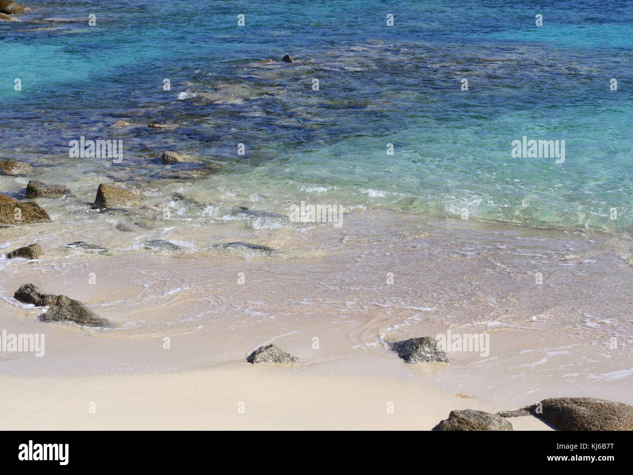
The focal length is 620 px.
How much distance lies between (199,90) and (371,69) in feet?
17.7

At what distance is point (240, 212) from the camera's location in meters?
9.73

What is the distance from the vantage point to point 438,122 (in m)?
14.3

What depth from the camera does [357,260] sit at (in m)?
7.93

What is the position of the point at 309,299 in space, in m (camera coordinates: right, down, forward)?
(-0.08, 0.67, 6.77)

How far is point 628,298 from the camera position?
22.5 ft

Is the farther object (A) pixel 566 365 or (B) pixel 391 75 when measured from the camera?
(B) pixel 391 75

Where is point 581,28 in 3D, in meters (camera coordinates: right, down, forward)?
(10.85, -8.57, 25.47)

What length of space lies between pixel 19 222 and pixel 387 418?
671cm

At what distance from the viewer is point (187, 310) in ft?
21.1

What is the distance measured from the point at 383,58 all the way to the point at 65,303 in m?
16.8

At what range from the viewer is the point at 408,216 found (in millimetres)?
9586

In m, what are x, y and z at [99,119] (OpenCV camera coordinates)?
(-5.28, -2.85, 15.09)

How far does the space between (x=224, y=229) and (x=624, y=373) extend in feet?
18.4

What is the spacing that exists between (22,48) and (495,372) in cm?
2349

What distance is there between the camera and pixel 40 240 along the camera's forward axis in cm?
842

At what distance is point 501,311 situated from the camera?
649 centimetres

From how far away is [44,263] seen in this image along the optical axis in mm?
7589

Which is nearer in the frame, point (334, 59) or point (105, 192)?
point (105, 192)

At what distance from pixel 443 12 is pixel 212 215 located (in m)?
23.4
